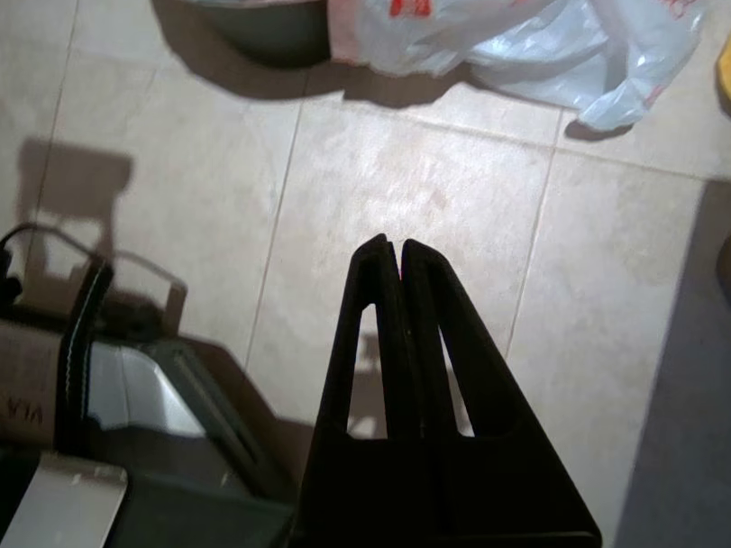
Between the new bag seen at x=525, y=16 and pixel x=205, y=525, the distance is 501 millimetres.
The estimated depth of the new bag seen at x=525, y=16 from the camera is 546 millimetres.
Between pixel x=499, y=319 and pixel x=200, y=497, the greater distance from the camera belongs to pixel x=499, y=319.
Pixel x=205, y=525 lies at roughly 308 millimetres from the camera.
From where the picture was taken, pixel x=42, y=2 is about 729 millimetres away.
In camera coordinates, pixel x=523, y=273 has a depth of 697 millimetres.
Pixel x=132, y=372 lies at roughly 471 millimetres from the camera.
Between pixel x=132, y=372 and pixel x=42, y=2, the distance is 542 millimetres.
